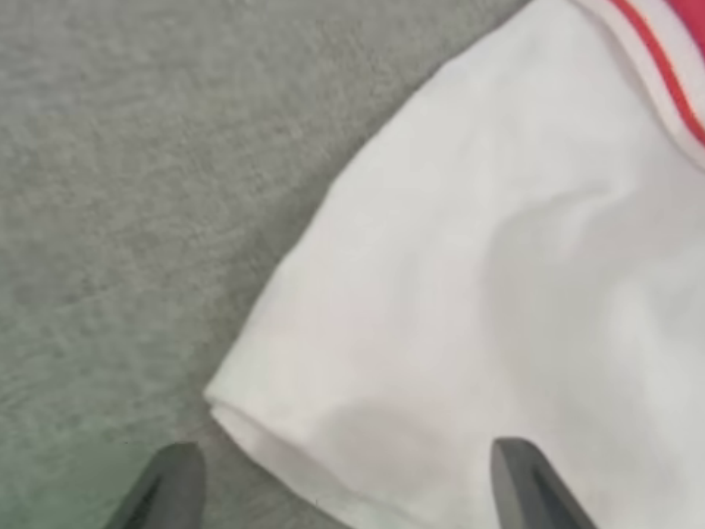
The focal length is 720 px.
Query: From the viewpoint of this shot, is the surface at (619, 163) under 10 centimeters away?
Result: No
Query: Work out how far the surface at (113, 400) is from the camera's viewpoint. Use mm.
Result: Its depth is about 120 millimeters.
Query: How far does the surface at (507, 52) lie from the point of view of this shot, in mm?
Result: The depth is 164 millimeters.
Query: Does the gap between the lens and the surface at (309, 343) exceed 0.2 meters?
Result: No
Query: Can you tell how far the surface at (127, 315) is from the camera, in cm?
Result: Around 12.6 centimeters.
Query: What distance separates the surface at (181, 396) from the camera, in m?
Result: Its depth is about 0.124 meters.
